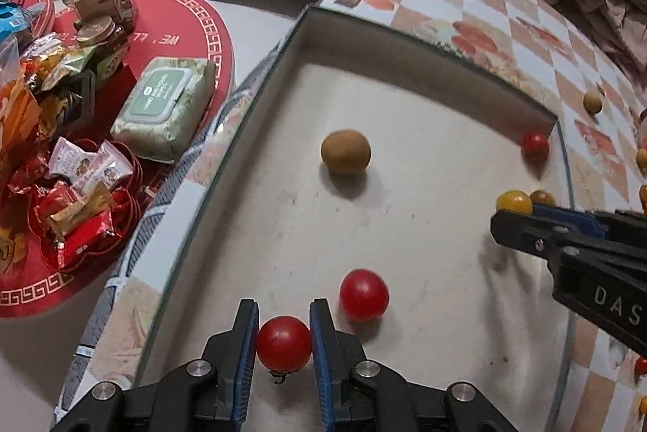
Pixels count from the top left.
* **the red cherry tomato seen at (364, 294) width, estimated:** 2.2 cm
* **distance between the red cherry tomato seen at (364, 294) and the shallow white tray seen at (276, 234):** 5.4 cm
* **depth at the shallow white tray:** 15.8 cm
